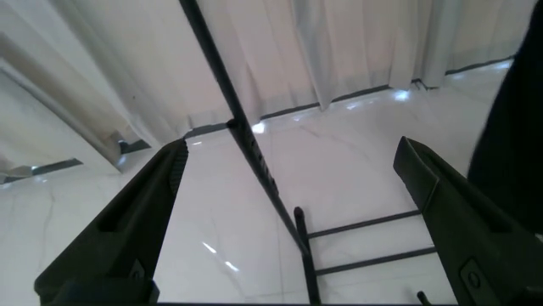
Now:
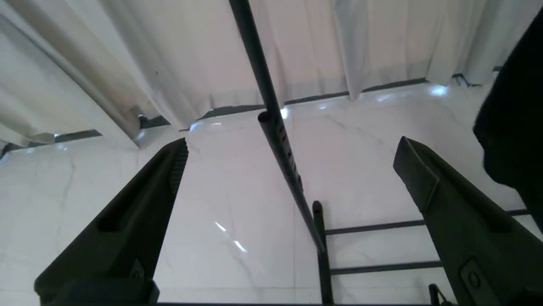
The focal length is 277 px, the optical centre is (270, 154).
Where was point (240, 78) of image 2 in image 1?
[216, 97]
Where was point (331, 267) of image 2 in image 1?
[316, 268]
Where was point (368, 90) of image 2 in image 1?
[337, 100]
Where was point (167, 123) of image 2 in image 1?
[148, 146]
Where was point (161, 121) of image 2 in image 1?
[142, 144]
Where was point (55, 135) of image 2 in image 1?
[33, 168]
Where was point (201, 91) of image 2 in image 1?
[179, 112]
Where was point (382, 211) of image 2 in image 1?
[359, 210]
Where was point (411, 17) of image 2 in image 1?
[367, 31]
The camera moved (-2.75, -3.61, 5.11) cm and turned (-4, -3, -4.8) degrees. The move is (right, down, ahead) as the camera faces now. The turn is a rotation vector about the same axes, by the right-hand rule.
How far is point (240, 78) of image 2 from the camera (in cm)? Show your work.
Same point in image 1: (216, 97)
Lens distortion: small
With the camera's turn undone = (216, 97) rotated by (4, 3, 4.8) degrees = (236, 73)
Parallax in y = 73 - 78 = -5 px, too small to triangulate
Estimated depth: about 138.9 cm
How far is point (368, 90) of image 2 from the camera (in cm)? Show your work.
Same point in image 1: (337, 100)
Lens distortion: small
With the camera's turn undone = (337, 100) rotated by (4, 3, 4.8) degrees = (359, 85)
Parallax in x = 359 - 368 = -9 px, too small to triangulate
Estimated depth: about 142.0 cm
